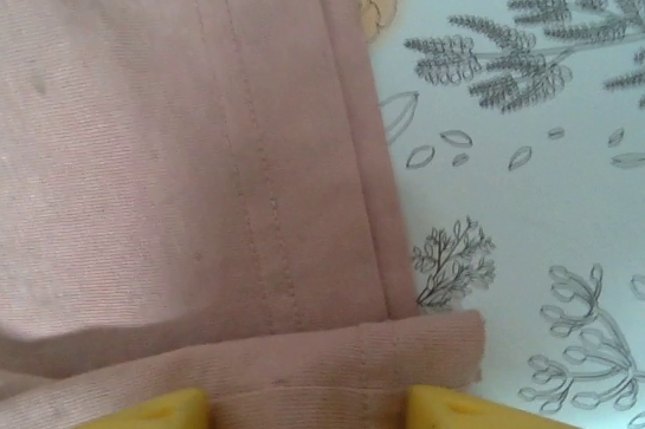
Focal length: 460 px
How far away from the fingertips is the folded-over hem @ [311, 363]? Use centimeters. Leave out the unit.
0.9
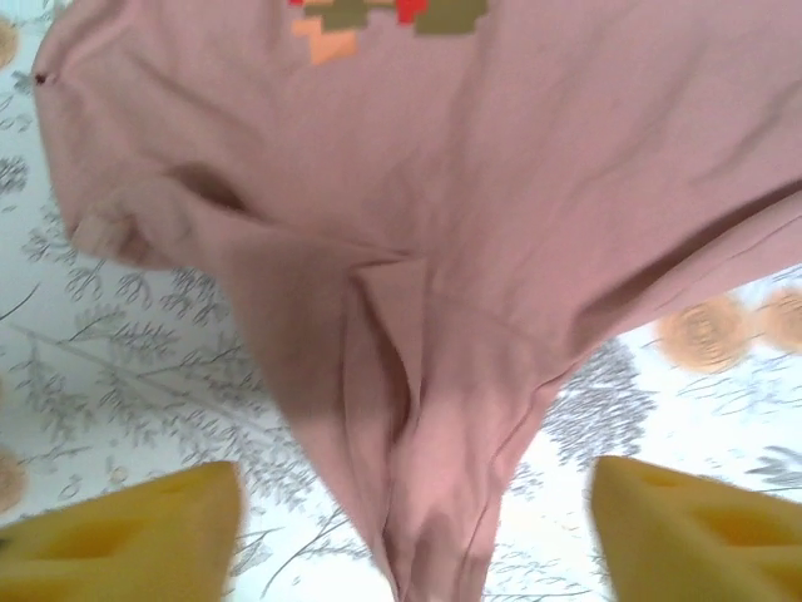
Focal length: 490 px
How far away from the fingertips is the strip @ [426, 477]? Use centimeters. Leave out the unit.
12.0
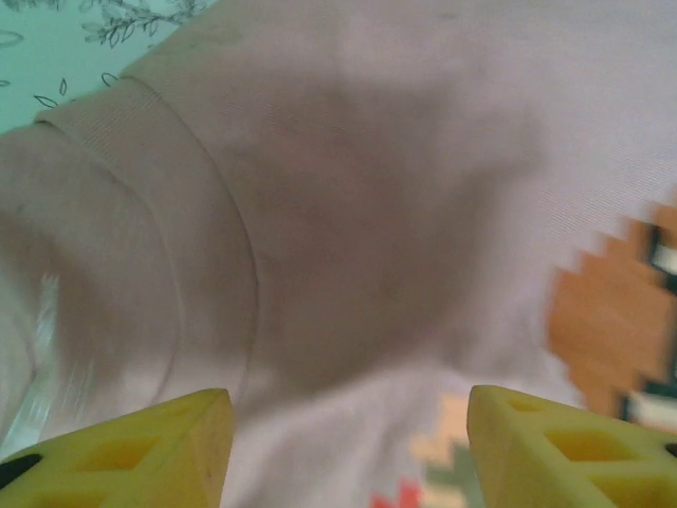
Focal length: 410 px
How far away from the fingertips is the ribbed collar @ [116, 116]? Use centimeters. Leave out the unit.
11.1
